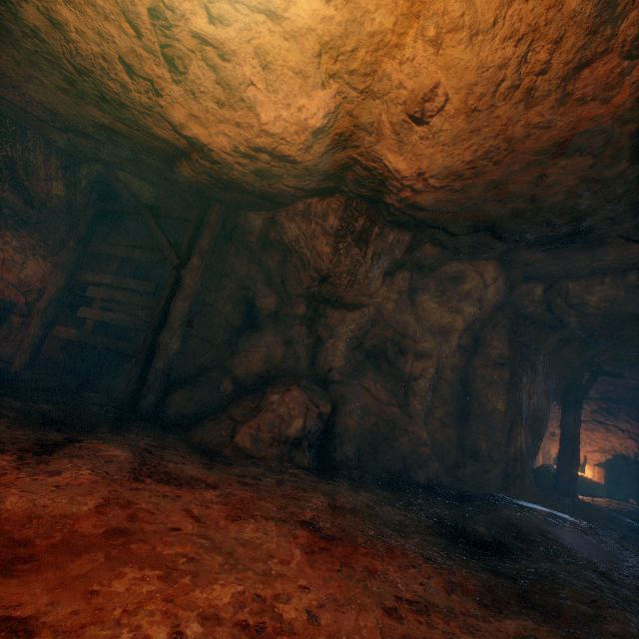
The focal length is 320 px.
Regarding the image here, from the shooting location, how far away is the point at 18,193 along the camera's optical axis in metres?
7.94

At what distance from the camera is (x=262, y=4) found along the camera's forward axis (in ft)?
11.0

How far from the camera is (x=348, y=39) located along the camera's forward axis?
11.5 feet

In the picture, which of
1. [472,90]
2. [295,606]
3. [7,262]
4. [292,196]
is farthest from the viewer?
[7,262]

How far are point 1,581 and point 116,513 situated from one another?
871 mm

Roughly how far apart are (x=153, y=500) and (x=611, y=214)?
7159 millimetres

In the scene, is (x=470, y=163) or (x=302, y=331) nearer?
(x=470, y=163)

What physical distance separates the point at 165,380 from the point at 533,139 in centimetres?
658

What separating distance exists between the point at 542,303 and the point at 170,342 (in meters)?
8.65

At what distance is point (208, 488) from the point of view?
3.21 m

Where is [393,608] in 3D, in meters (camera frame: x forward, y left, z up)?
(2.04, -0.48, -1.85)

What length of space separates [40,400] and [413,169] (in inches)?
249

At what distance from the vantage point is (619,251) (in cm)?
623

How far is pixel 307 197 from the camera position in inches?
238

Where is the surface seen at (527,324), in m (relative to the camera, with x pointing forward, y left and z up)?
(8.59, -5.60, -0.15)

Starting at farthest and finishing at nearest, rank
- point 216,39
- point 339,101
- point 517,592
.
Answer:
point 339,101
point 216,39
point 517,592

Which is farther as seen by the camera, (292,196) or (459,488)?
(459,488)

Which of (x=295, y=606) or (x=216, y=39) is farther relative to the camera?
(x=216, y=39)

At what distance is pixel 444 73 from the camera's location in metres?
3.39

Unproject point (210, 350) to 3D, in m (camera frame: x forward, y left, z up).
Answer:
(7.51, 2.57, -0.74)

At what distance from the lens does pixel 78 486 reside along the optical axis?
8.39ft

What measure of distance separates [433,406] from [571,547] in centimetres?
423

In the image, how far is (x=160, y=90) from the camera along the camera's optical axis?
412 centimetres
